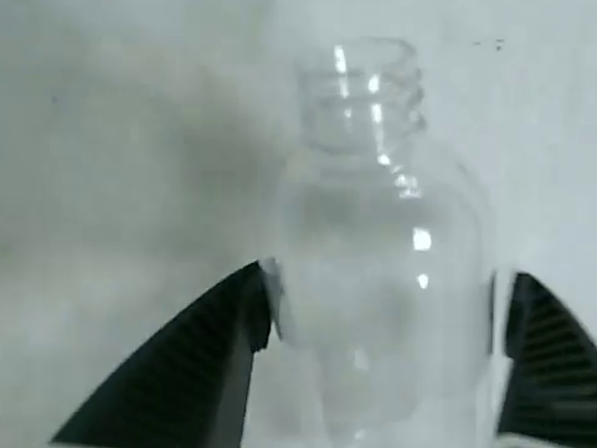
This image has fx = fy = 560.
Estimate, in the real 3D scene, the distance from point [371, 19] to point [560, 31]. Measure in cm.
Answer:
4.5cm.
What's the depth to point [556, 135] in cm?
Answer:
13.4cm.
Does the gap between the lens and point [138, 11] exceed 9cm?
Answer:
Yes.
